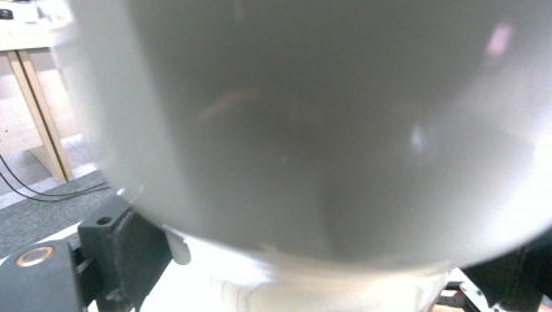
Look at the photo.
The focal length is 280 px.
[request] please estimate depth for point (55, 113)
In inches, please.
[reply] The camera is 51.2 in from point (55, 113).
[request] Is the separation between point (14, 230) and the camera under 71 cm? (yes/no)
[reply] No
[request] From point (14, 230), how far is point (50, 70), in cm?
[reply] I'd say 69.7 cm.
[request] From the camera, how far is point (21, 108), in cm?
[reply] 119.5 cm, roughly.
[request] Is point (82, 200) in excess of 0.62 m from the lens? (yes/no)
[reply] Yes
